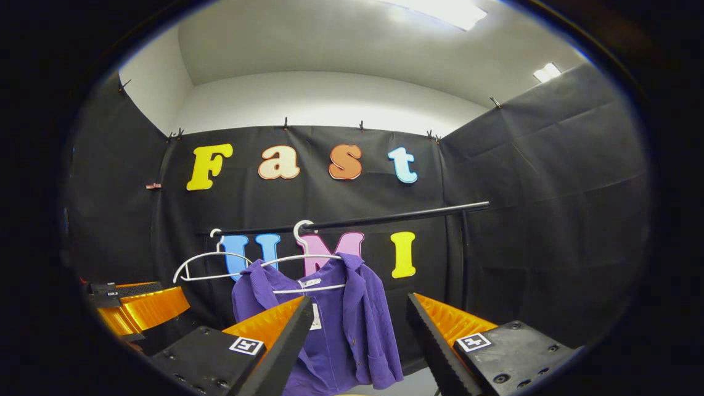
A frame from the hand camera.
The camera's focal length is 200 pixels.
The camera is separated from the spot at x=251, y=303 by 1.1 feet.
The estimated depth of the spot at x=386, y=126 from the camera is 4.5 feet.
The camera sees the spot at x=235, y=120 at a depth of 4.5 feet.
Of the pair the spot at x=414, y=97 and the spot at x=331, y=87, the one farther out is the spot at x=414, y=97.
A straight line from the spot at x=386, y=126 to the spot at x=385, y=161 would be 1.3 feet long.
